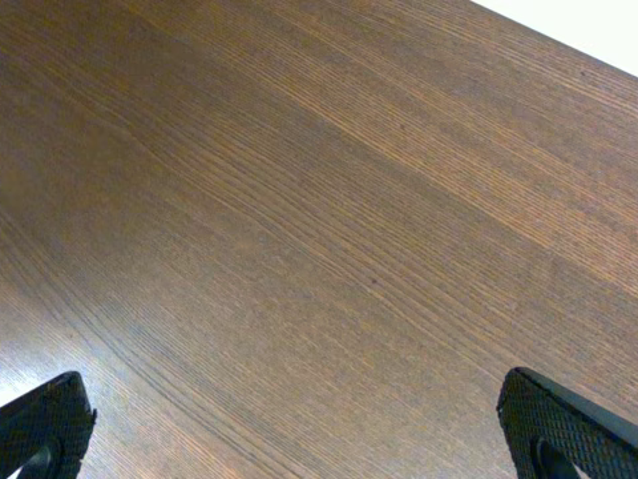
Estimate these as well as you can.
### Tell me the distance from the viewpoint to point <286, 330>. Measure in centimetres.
I'd say 35.0 cm.

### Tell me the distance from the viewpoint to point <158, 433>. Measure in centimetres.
I'd say 35.2 cm.

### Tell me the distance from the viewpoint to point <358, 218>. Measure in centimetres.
I'd say 35.4 cm.

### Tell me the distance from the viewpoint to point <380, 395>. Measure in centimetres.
I'd say 33.5 cm.

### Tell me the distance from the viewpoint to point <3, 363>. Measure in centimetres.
I'd say 37.7 cm.

